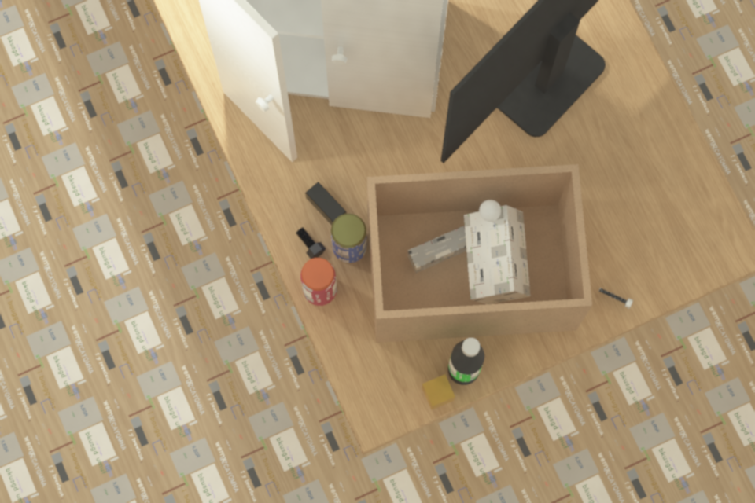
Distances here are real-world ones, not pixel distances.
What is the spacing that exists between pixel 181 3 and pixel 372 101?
0.45m

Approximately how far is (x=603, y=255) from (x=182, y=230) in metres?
1.21

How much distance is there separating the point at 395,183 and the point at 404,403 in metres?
0.42

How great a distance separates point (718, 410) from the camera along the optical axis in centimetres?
368.9

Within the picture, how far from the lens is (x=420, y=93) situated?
2.93m

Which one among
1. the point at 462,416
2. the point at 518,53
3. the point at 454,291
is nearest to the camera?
the point at 518,53

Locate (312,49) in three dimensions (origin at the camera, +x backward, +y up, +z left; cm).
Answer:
(-308.6, 39.9, 12.8)

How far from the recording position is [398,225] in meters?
3.01

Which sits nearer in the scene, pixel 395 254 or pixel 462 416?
pixel 395 254

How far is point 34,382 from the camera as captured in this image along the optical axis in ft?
12.14

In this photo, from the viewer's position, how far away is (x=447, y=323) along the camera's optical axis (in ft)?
9.25

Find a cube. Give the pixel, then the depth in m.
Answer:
[438, 391], 2.884 m

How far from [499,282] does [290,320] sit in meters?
1.00

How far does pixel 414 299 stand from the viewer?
2.97 m

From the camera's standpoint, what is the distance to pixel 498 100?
2.89 m

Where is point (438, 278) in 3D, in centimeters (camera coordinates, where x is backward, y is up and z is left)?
(-298.1, -5.2, -11.6)

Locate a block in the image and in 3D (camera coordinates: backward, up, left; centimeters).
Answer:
(324, 203), at (-297.9, 9.2, 10.1)

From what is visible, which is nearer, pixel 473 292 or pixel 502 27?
pixel 473 292

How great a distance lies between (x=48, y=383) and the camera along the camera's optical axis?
145.67 inches
